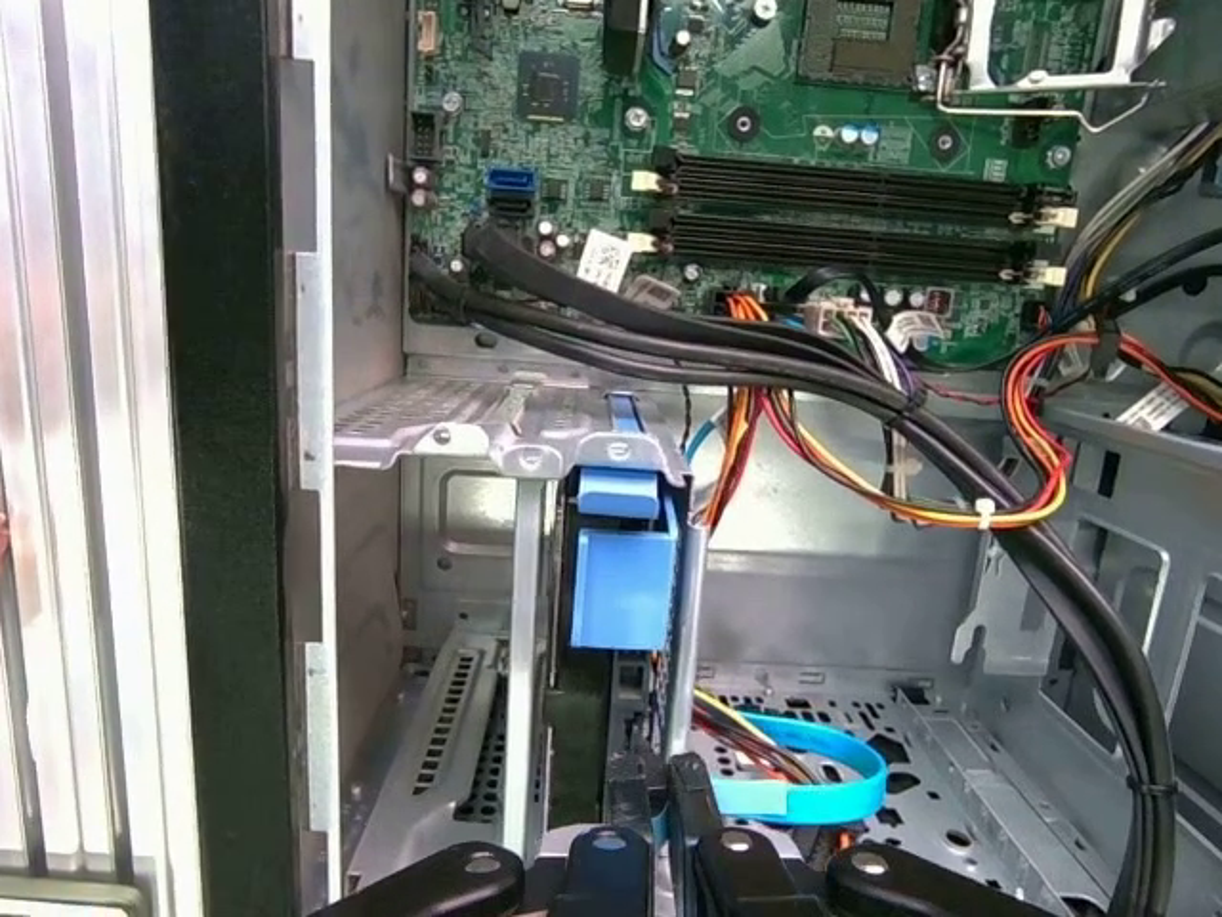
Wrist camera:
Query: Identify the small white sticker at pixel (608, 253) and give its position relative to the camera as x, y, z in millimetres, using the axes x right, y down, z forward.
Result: (-1, -61, 217)
